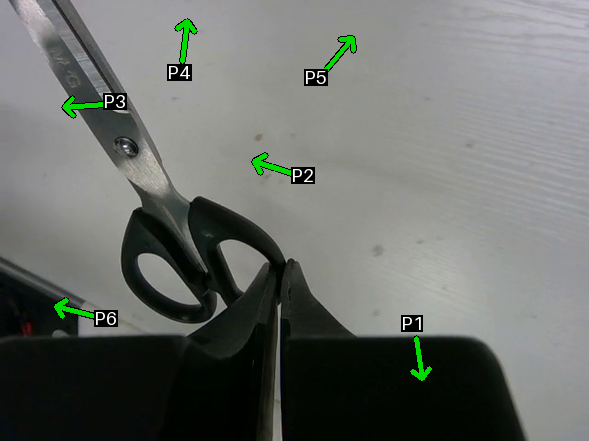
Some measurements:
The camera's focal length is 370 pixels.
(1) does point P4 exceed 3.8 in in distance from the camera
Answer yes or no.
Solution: yes
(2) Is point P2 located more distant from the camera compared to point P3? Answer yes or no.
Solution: no
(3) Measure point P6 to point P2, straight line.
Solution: ~10.7 in
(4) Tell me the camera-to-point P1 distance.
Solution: ~1.2 in
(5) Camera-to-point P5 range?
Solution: ~8.2 in
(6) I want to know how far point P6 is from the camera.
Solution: ~14.3 in
